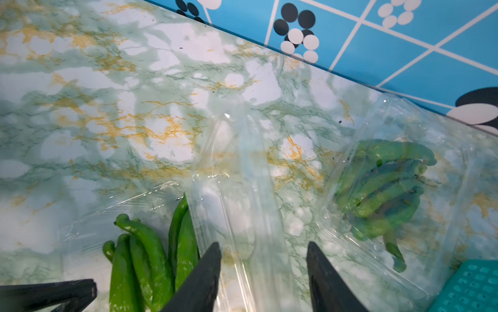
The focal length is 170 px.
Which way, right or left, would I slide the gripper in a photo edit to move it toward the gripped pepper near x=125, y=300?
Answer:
Left
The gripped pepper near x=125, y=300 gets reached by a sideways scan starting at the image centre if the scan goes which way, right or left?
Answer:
Left
